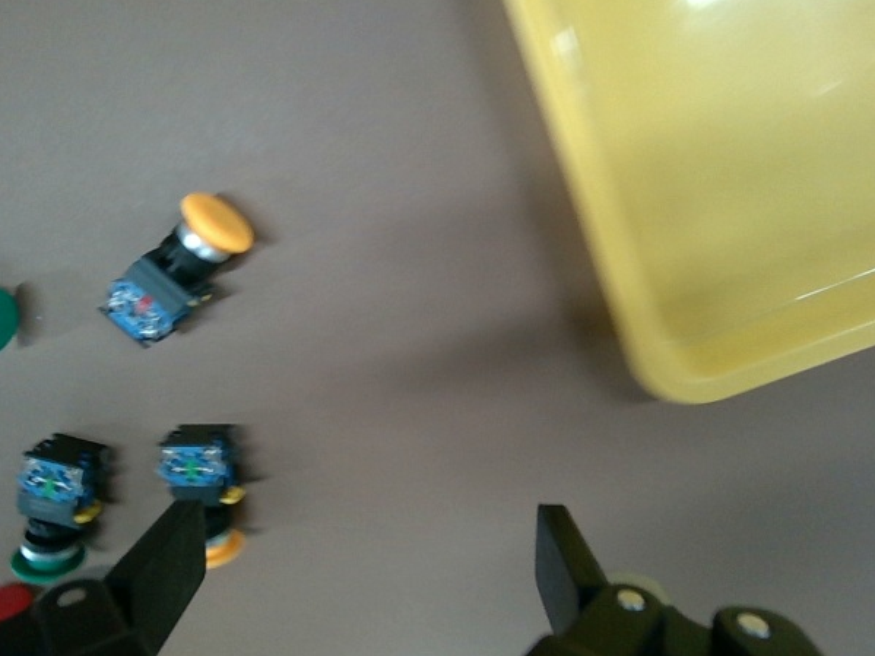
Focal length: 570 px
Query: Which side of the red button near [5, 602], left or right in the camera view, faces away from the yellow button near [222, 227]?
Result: Left.
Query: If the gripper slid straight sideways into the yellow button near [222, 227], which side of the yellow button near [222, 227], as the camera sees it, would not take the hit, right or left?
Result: Left.
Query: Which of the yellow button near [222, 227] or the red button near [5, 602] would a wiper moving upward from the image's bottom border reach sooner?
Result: The red button.
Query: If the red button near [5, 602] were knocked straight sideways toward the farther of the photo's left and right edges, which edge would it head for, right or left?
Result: Right.
